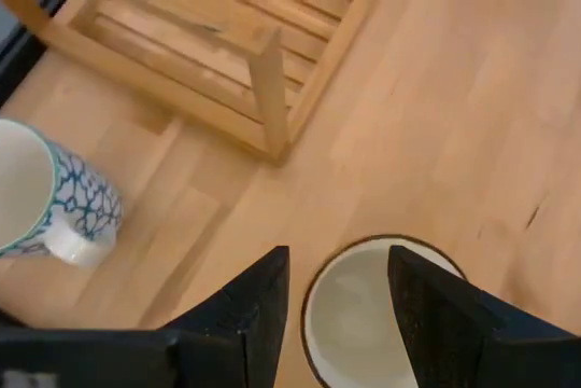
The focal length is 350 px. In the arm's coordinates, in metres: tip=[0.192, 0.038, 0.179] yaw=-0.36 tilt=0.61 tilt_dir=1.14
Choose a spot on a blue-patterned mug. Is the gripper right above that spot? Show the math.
Blue-patterned mug: pixel (23, 189)
Where the gripper would land: (308, 278)
Error right in the picture ≈ -0.181 m
Error up in the picture ≈ 0.050 m
Picture right, in the arm's axes = (cos(yaw), sin(yaw)) = (cos(-0.36), sin(-0.36)) = (0.936, -0.352)
Picture up, in the arm's axes = (-sin(yaw), cos(yaw)) = (0.352, 0.936)
Move = error right × picture right + error up × picture up = -0.181 × (0.936, -0.352) + 0.050 × (0.352, 0.936) = (-0.152, 0.111) m
Goal = tip + move = (0.192, 0.038) + (-0.152, 0.111) = (0.040, 0.149) m
Distance to move = √((-0.152)² + 0.111²) = 0.188 m
Lined up (within 0.02 m)? 0.188 ≥ 0.02, so no
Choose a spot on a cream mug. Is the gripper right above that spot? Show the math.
Cream mug: pixel (367, 313)
Where the gripper would land: (308, 278)
Error right in the picture ≈ 0.050 m
Error up in the picture ≈ -0.029 m
Picture right, in the arm's axes = (cos(yaw), sin(yaw)) = (cos(-0.36), sin(-0.36)) = (0.936, -0.352)
Picture up, in the arm's axes = (-sin(yaw), cos(yaw)) = (0.352, 0.936)
Move = error right × picture right + error up × picture up = 0.050 × (0.936, -0.352) + (-0.029) × (0.352, 0.936) = (0.037, -0.045) m
Goal = tip + move = (0.192, 0.038) + (0.037, -0.045) = (0.229, -0.007) m
Distance to move = √(0.037² + (-0.045)²) = 0.058 m
Lined up (within 0.02 m)? 0.058 ≥ 0.02, so no
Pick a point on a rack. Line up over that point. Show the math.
Rack: pixel (227, 65)
Where the gripper would land: (308, 278)
Error right in the picture ≈ -0.077 m
Error up in the picture ≈ 0.197 m
Picture right, in the arm's axes = (cos(yaw), sin(yaw)) = (cos(-0.36), sin(-0.36)) = (0.936, -0.352)
Picture up, in the arm's axes = (-sin(yaw), cos(yaw)) = (0.352, 0.936)
Move = error right × picture right + error up × picture up = -0.077 × (0.936, -0.352) + 0.197 × (0.352, 0.936) = (-0.003, 0.211) m
Goal = tip + move = (0.192, 0.038) + (-0.003, 0.211) = (0.189, 0.249) m
Distance to move = √((-0.003)² + 0.211²) = 0.211 m
Lined up before the move (within 0.02 m)? 0.211 ≥ 0.02, so no
